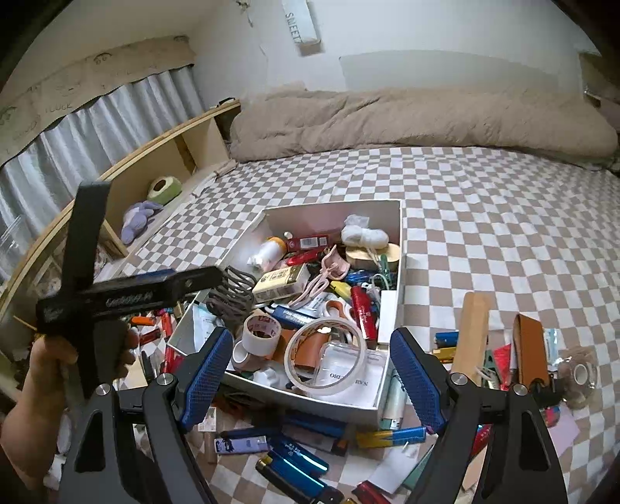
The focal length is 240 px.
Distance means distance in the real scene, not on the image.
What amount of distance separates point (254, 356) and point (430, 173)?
65.4 cm

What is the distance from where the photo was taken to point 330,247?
378 millimetres

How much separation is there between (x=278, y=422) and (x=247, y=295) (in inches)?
7.05

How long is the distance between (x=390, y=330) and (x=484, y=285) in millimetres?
204

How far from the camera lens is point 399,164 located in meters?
0.679

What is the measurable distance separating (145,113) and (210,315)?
1.220 m

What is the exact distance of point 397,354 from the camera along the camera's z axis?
0.101m

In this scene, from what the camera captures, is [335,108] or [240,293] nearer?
[240,293]

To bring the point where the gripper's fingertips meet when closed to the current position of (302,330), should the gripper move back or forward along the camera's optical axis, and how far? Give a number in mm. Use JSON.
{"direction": "forward", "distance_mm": 134}

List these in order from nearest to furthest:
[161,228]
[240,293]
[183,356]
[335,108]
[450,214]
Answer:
1. [183,356]
2. [240,293]
3. [450,214]
4. [161,228]
5. [335,108]

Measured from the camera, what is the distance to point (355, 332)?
23.7cm

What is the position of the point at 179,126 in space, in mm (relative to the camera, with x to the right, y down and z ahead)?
(-545, -579, 750)

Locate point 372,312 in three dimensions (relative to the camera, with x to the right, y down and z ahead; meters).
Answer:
(0.076, 0.058, 0.294)

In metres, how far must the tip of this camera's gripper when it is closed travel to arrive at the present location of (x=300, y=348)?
0.142

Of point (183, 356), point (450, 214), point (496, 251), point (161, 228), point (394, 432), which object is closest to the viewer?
point (394, 432)

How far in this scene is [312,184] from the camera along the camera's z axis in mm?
711

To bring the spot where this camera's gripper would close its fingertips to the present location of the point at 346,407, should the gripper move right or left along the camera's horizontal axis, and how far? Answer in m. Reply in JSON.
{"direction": "right", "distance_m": 0.026}

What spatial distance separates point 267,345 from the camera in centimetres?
25.5

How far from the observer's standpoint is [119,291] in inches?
4.46

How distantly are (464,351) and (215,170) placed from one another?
1.067 meters

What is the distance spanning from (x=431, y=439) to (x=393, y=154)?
32.05 inches

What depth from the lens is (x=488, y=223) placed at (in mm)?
408

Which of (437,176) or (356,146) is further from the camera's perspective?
(356,146)

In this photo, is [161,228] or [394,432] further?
[161,228]

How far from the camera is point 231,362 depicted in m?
0.276

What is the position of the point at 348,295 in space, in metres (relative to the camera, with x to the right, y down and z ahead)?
(0.049, 0.040, 0.326)

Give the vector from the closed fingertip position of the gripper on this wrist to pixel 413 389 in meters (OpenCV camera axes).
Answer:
(0.038, 0.010, -0.052)
